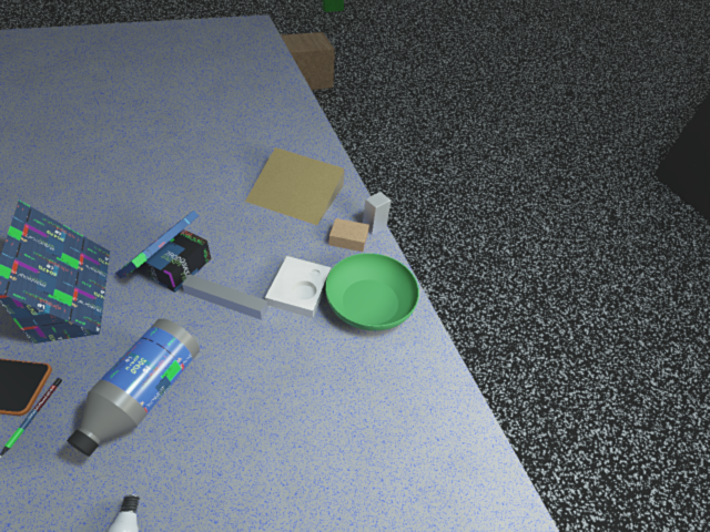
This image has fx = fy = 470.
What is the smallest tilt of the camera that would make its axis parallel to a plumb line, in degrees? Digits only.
42
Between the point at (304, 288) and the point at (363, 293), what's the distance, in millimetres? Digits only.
90
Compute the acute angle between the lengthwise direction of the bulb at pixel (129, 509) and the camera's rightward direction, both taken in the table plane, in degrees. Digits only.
88
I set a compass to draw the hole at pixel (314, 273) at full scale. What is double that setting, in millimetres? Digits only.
16
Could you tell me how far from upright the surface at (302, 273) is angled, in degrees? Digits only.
90
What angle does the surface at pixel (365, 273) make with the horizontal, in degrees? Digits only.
34
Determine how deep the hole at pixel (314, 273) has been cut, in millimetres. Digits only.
4
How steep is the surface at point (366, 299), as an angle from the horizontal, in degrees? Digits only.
0
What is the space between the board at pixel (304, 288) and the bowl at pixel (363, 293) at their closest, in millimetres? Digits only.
7
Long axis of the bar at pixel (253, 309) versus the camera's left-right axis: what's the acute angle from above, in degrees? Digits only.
20
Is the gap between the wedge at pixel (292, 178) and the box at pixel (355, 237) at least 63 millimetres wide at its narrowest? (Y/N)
N
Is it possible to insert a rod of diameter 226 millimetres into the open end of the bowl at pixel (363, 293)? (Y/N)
N
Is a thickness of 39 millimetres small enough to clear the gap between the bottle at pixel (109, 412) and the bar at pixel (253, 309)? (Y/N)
Y
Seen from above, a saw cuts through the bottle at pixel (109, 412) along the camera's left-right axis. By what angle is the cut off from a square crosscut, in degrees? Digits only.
21
